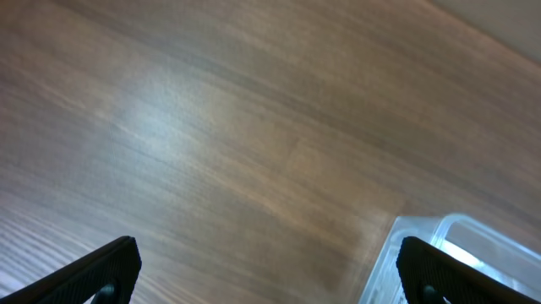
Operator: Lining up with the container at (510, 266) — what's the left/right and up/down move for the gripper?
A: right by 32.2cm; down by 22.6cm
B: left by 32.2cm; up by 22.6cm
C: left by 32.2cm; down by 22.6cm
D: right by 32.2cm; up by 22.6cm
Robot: A
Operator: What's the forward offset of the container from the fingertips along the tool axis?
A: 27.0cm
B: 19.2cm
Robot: B
